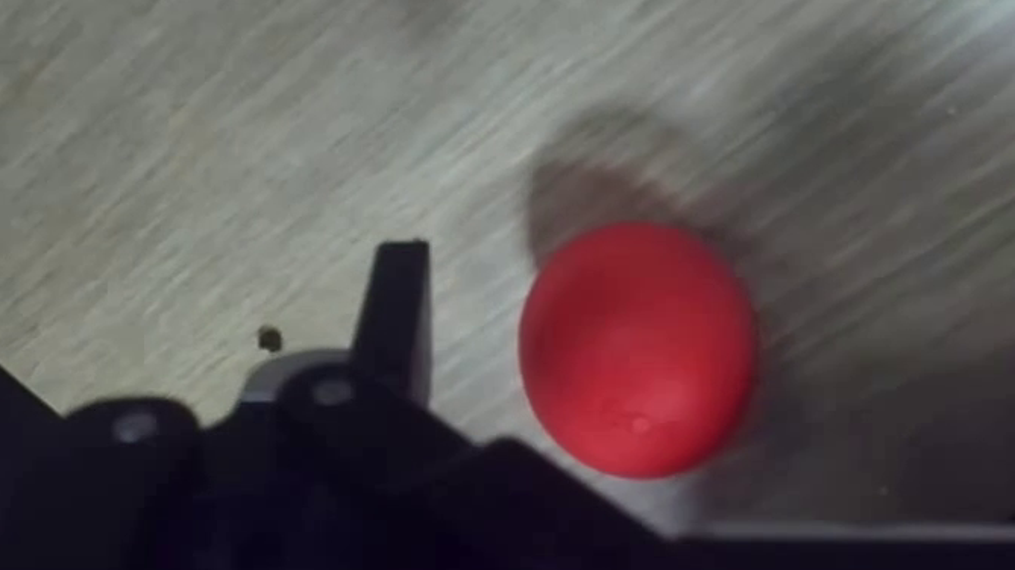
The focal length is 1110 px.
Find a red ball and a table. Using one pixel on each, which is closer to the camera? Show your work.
Red ball: at (637, 349), depth ≈ 16.8 cm
Table: at (169, 55), depth ≈ 19.4 cm
Compare the depths: 16.8 < 19.4
Closer to the camera: red ball
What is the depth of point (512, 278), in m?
0.206
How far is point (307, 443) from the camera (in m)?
0.108
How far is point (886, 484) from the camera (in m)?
0.218
